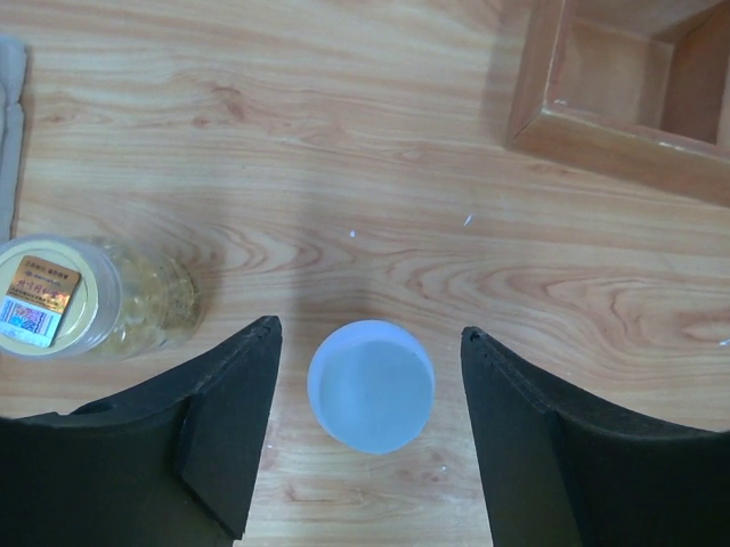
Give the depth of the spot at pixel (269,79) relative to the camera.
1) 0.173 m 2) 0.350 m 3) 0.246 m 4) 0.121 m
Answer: 3) 0.246 m
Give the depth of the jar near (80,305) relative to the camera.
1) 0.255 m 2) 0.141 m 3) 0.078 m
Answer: 2) 0.141 m
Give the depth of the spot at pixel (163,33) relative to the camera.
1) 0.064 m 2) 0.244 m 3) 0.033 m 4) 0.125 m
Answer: 2) 0.244 m
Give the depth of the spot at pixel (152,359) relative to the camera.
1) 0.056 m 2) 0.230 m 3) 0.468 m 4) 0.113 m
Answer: 2) 0.230 m
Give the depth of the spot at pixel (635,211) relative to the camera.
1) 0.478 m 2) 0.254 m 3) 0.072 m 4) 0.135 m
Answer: 2) 0.254 m
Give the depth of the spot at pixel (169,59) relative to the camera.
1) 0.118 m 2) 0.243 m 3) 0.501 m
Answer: 2) 0.243 m
